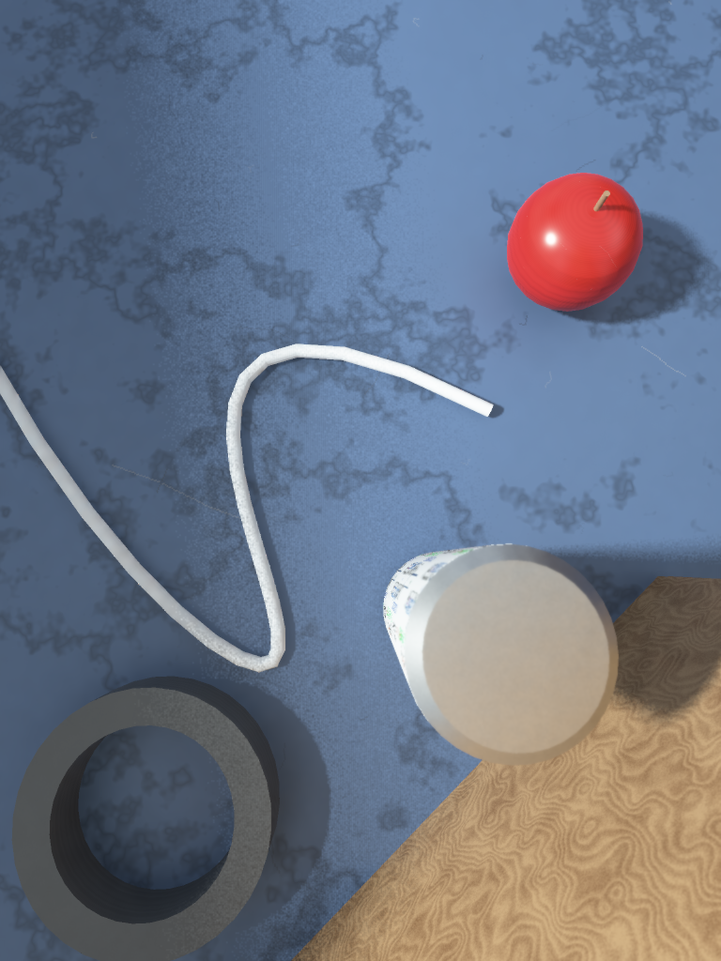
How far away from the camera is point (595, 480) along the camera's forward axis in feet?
0.91

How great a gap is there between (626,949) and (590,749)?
7.6 cm

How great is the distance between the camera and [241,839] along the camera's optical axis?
0.23 meters

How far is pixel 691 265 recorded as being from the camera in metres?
0.29

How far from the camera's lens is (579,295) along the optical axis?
0.832 ft

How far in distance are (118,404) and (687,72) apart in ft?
1.16

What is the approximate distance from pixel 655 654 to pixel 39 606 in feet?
0.89

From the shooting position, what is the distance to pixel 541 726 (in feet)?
0.44

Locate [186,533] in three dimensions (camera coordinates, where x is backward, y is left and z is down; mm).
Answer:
(-273, 84, 26)

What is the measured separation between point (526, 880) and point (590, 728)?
7.1 cm

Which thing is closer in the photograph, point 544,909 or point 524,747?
point 524,747

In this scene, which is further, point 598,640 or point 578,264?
point 578,264

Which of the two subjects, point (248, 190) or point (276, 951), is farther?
point (248, 190)

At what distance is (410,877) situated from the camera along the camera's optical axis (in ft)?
0.74

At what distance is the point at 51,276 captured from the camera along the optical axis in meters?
0.29

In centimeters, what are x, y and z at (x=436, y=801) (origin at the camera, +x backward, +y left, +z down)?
(-25.7, -3.4, 14.6)

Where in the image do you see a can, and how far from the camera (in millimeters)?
(503, 649), 136 millimeters

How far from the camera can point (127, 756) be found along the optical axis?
259 mm
